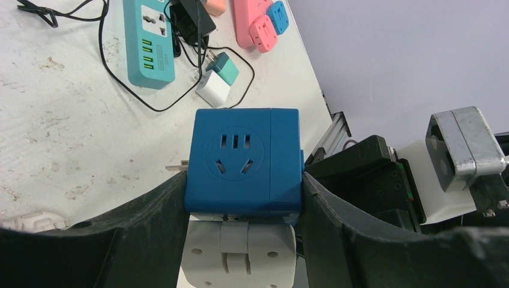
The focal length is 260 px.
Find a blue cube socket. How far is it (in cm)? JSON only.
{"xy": [244, 172], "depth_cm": 13.3}
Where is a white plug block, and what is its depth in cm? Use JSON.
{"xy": [212, 88], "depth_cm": 39.7}
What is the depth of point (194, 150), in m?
0.140
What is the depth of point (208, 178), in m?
0.132
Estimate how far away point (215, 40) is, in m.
0.453
